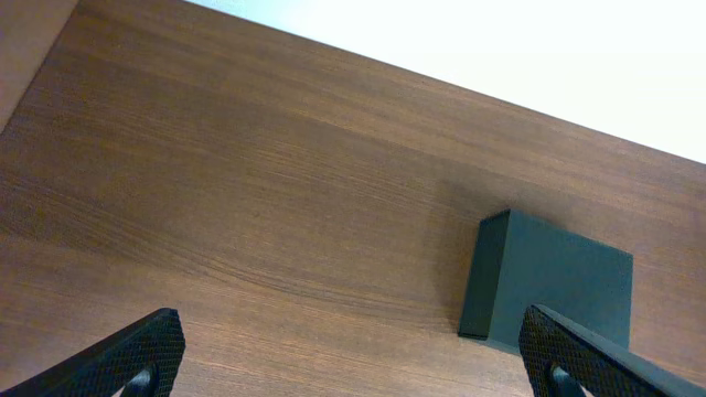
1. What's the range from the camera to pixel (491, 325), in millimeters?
448 mm.
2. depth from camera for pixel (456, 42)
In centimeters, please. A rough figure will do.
Close to 56 cm.
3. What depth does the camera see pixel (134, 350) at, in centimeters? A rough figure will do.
Maybe 8 cm.
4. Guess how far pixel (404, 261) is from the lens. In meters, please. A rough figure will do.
Pixel (404, 261) sits about 0.54 m away.
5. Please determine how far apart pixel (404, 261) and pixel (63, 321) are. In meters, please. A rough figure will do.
About 0.45 m.
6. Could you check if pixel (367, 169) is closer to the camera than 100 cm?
yes
